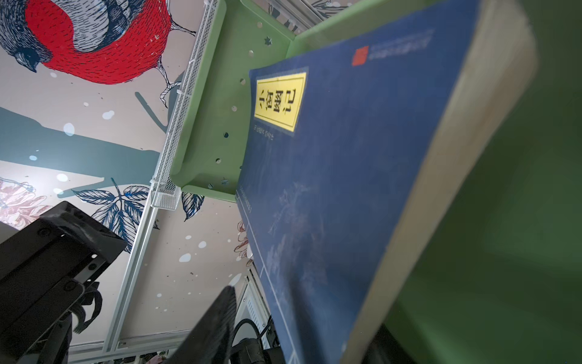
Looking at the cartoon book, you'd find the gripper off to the left in this shot.
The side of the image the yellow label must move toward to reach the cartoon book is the right.
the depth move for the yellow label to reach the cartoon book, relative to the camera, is closer
